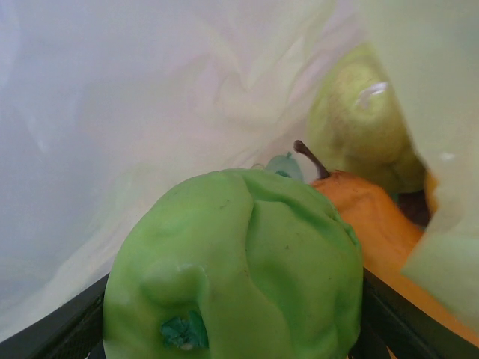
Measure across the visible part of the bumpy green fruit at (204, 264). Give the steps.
Real span ≈ 6.7 cm
Edges: (114, 264), (361, 264)
Apparent span = 361 - 114 = 247 px
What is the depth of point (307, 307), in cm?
6.9
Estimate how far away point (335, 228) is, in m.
0.08
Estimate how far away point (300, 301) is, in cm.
7.0
